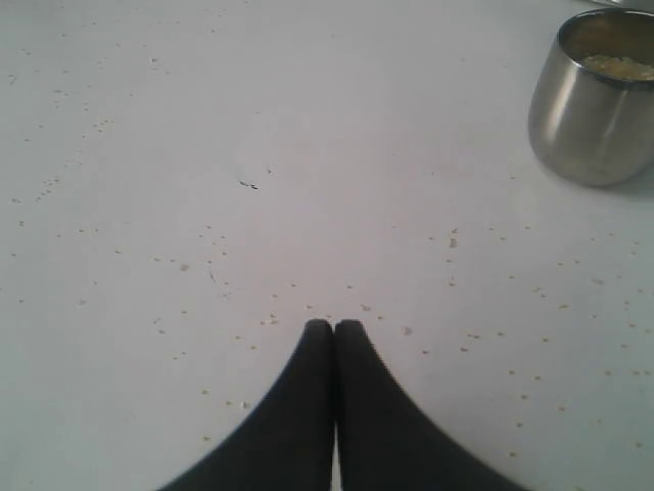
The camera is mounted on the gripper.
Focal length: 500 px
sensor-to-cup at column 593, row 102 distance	24 cm.
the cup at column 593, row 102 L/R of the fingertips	Right.
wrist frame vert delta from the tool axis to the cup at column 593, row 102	Up 4 cm.
